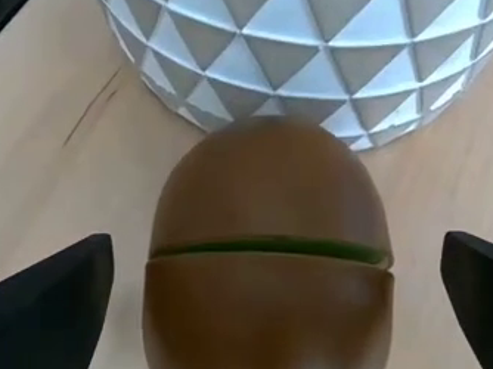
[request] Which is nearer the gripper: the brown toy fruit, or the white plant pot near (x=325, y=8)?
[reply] The brown toy fruit.
